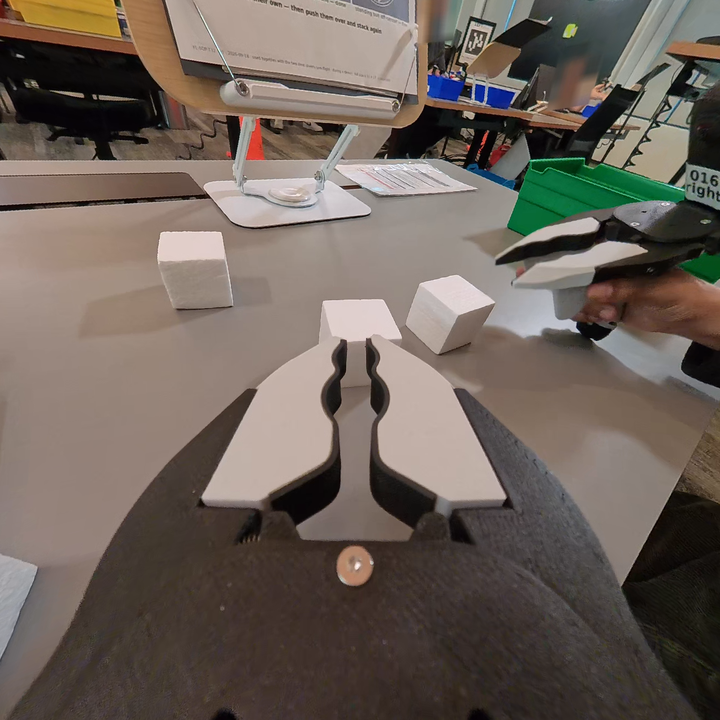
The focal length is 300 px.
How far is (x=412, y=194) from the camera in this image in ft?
1.94

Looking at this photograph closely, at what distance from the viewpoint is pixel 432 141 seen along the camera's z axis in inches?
99.85

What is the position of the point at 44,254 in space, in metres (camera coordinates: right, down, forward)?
(-0.305, -0.102, 0.292)

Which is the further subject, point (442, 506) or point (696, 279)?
point (696, 279)

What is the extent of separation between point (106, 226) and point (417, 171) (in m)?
0.65

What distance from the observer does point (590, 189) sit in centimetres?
42.6

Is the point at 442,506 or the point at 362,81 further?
the point at 362,81

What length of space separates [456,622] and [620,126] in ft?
17.06

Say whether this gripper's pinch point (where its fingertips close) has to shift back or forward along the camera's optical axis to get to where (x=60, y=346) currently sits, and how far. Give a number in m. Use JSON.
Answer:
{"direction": "forward", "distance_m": 0.077}

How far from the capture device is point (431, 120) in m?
2.16

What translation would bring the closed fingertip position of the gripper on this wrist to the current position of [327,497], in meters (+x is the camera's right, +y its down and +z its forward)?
(-0.007, 0.043, -0.070)

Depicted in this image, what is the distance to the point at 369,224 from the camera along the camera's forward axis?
46.5 centimetres

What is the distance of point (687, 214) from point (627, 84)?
303.36 inches

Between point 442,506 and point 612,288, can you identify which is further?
point 612,288

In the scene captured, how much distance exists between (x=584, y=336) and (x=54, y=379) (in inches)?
18.68

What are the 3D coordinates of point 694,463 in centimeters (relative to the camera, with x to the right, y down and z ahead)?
(128.2, 39.6, 115.7)

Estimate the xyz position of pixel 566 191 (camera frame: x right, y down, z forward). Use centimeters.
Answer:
(30.9, -25.1, 45.1)

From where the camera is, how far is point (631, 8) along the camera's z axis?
395.0cm

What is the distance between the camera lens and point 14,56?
109.6 centimetres

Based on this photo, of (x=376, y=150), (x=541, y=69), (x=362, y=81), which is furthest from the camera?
(x=541, y=69)

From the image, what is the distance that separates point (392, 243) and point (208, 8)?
282mm

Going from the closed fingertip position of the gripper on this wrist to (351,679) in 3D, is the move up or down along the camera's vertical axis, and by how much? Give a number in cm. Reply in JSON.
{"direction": "down", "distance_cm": 5.1}

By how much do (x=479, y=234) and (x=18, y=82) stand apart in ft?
7.36

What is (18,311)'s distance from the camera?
0.782 ft

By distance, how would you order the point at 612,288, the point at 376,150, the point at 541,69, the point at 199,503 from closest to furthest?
the point at 199,503
the point at 612,288
the point at 376,150
the point at 541,69

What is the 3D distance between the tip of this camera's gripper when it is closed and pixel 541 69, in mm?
4755

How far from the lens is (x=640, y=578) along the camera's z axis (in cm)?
23.1
